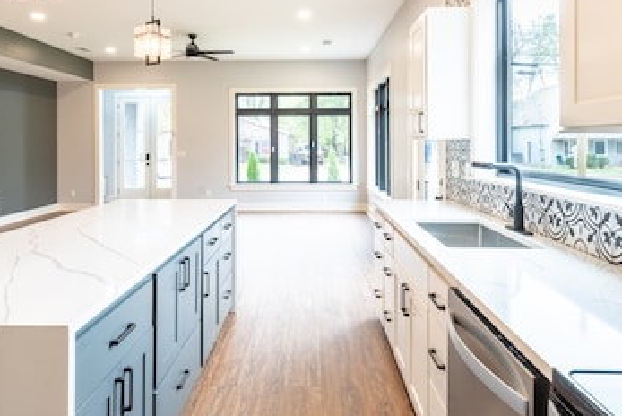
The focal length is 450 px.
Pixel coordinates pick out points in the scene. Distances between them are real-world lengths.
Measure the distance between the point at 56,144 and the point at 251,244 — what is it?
515 cm

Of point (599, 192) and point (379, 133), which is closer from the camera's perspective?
point (599, 192)

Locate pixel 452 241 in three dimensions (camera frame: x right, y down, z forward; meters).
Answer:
(0.79, 0.16, 2.59)

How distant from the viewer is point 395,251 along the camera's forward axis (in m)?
2.65

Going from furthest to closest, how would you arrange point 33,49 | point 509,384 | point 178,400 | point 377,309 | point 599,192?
point 33,49 > point 377,309 > point 178,400 > point 599,192 > point 509,384

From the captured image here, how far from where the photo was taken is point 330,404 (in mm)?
2563

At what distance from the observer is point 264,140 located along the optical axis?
353 inches

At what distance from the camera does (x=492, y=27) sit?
2705mm

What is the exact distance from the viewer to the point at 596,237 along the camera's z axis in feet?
5.85

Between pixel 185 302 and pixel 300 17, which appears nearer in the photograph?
pixel 185 302

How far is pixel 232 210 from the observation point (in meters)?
3.68

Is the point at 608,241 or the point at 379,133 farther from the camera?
the point at 379,133

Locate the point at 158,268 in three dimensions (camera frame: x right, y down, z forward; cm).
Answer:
(-61, 22, 185)

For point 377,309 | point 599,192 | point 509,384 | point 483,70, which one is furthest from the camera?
point 377,309

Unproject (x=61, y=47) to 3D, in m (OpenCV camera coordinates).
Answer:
(-4.29, -2.79, 7.39)

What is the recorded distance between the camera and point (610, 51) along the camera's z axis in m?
1.09

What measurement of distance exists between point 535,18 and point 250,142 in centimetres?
704

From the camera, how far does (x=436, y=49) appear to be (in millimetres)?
2806

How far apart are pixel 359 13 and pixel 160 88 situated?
4.77 meters

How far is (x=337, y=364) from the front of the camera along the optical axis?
297 cm

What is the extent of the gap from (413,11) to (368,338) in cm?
339

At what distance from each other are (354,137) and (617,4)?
7.83 meters

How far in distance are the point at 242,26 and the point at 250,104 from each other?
2.76 m
